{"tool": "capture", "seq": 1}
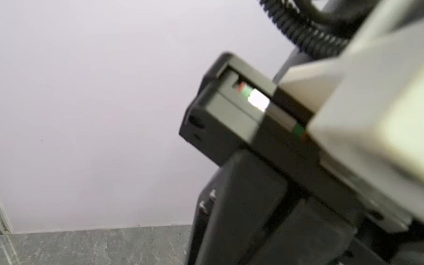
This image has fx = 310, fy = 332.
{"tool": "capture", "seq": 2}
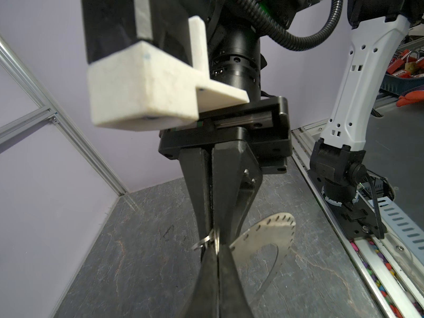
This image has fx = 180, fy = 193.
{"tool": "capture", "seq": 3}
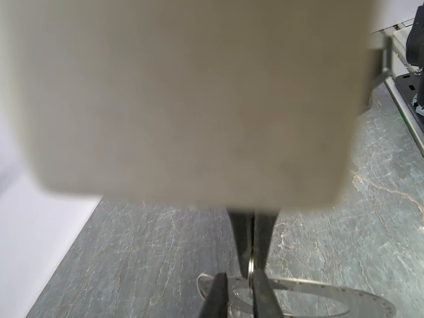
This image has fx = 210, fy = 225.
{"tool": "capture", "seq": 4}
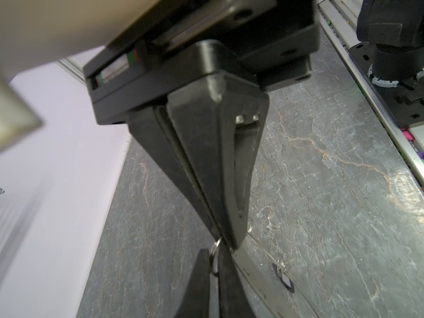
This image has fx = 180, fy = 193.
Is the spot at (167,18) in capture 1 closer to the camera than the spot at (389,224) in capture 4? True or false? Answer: False
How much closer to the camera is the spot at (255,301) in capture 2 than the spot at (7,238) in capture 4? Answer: 8.0 centimeters
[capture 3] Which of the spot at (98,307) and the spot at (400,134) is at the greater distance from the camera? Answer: The spot at (98,307)
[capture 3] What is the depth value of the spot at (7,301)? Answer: 45.6 centimeters
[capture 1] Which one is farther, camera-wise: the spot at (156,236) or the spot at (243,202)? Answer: The spot at (156,236)
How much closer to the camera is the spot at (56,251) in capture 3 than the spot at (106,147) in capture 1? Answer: 12.4 centimeters
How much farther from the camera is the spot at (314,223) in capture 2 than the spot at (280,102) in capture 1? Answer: 27.4 centimeters
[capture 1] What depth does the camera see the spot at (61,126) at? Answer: 63.7 centimeters
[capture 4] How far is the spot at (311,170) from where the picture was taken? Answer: 30.5 centimeters
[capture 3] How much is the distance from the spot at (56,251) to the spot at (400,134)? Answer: 74.1 centimeters
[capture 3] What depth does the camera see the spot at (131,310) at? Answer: 33.4 centimeters
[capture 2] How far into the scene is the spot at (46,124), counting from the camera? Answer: 60.8 centimeters
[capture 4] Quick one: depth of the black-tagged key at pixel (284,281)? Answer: 25.8 centimeters
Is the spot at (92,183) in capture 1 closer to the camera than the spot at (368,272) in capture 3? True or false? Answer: False
